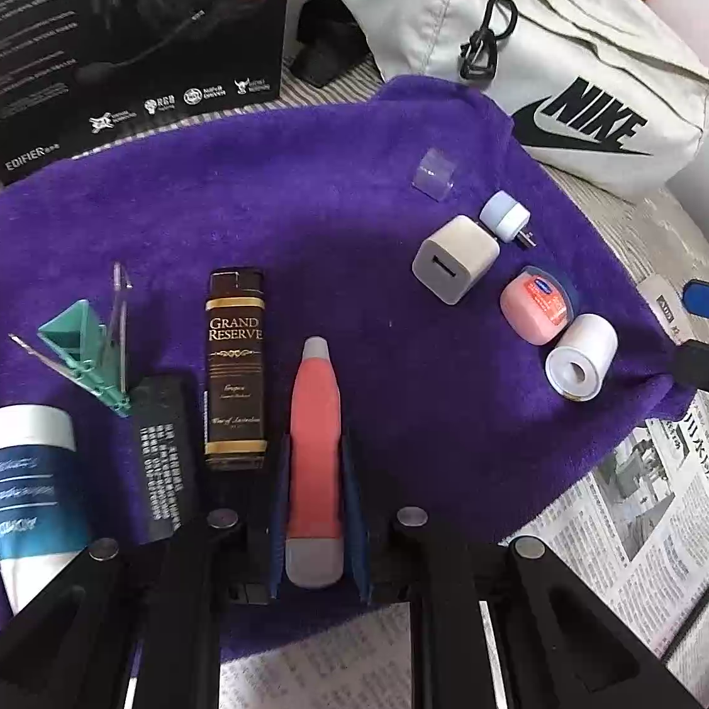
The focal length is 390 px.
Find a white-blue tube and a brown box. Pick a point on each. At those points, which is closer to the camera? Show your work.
White-blue tube: at (28, 475), depth ≈ 8.9 cm
Brown box: at (236, 368), depth ≈ 13.5 cm
Compare the depths: 8.9 < 13.5
Closer to the camera: white-blue tube
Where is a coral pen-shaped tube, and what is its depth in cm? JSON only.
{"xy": [314, 412], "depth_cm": 12.4}
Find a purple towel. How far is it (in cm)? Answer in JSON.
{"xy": [321, 211], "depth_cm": 18.6}
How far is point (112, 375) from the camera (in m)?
0.117
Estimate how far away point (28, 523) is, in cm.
8.2
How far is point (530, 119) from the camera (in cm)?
20.6
